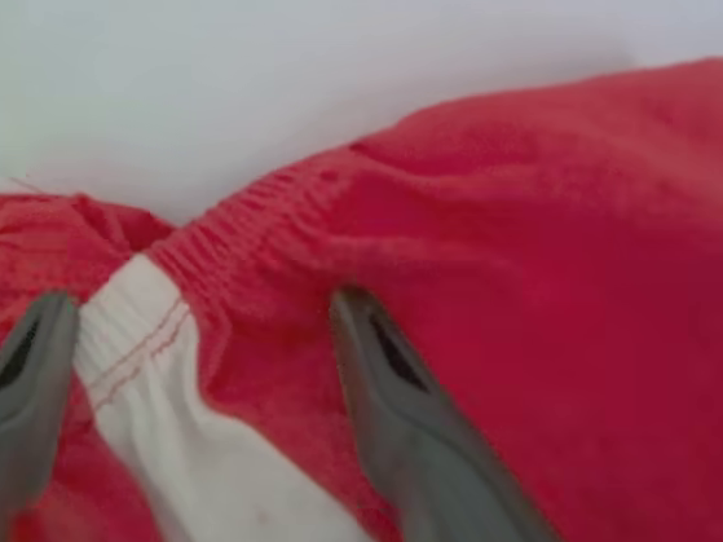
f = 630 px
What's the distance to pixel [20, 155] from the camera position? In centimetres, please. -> 10.9 cm.
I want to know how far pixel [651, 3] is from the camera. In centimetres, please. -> 13.7 cm.
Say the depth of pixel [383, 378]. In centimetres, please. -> 8.9 cm.
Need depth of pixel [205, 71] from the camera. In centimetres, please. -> 11.5 cm.
